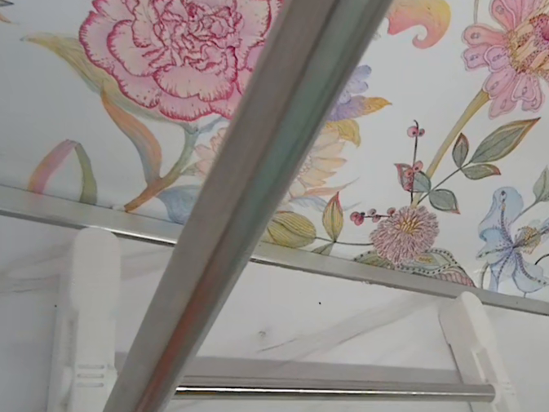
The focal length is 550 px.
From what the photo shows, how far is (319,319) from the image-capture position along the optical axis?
0.537 metres

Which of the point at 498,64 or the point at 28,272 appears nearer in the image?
the point at 28,272

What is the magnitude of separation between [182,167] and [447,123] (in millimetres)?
257

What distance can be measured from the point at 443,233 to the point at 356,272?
0.125m

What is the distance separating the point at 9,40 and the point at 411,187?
367 millimetres

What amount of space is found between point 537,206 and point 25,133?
1.767ft

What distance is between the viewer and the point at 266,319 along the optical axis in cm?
51.2

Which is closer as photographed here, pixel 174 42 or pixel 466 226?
pixel 174 42

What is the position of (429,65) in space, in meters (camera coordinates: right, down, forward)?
(0.143, -0.121, 0.489)

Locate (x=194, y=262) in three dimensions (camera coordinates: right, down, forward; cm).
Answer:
(-2.3, 1.7, 18.4)

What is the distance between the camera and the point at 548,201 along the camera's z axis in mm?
637

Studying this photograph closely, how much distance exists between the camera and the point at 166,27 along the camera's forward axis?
450 mm

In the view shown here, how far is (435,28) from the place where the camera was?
464 mm

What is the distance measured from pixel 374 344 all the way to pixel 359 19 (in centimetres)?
45.9

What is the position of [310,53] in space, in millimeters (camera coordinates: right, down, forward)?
(10, -34, 133)

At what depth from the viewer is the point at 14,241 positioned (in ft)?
1.540

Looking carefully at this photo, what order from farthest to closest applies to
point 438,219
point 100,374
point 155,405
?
1. point 438,219
2. point 100,374
3. point 155,405

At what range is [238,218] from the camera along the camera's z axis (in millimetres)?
169

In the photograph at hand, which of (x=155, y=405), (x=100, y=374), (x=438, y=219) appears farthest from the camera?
(x=438, y=219)

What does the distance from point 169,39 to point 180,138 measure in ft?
0.284

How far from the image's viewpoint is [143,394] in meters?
0.227

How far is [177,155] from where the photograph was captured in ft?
1.730
